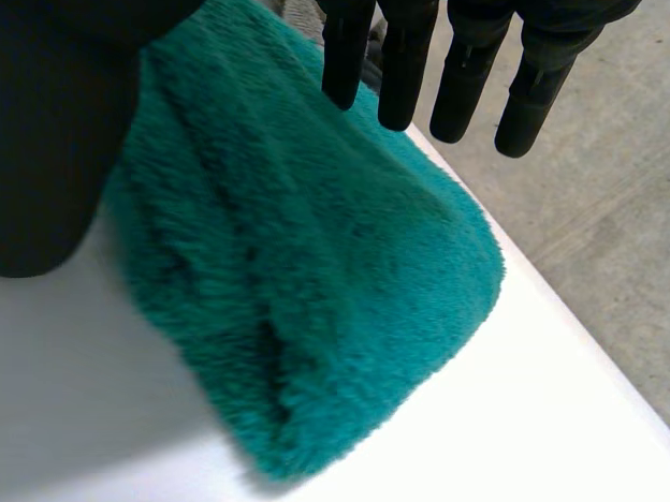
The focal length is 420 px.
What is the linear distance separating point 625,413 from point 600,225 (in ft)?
0.970

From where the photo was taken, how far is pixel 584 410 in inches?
11.89

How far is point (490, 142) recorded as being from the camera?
702 millimetres

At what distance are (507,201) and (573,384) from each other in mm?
406

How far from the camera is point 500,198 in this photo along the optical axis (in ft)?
2.243

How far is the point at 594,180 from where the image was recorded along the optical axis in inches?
23.89

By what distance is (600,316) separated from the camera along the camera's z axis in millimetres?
589

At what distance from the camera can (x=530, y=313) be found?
1.268 ft

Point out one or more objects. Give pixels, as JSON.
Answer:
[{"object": "folded cloth", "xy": [316, 262]}]

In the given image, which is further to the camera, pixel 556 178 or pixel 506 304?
pixel 556 178

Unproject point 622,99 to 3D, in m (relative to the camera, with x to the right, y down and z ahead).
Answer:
(0.408, -0.216, 0.594)

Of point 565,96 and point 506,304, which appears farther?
point 565,96

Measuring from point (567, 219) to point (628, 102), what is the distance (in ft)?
0.591

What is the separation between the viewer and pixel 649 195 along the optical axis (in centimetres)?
56.8

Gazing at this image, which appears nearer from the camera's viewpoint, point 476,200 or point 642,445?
point 642,445

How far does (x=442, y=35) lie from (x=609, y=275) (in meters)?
0.500

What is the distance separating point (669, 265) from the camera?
54.8 centimetres

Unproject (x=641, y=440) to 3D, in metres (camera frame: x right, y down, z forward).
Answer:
(0.267, 0.165, 0.368)
